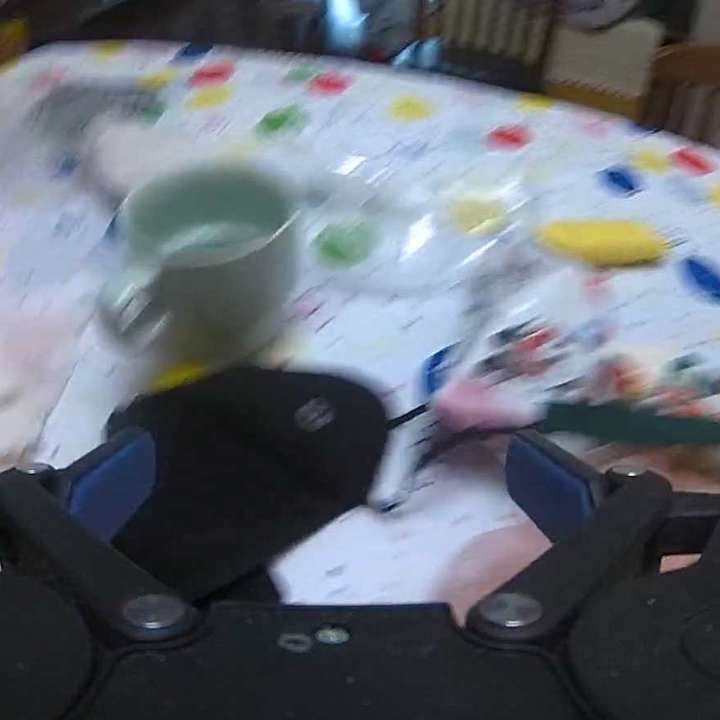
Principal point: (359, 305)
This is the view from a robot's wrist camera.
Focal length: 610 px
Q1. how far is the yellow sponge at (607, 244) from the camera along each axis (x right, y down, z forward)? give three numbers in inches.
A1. (7.0, -1.4, 14.7)

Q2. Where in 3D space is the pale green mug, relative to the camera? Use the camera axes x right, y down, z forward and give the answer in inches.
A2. (-2.2, -1.4, 12.7)

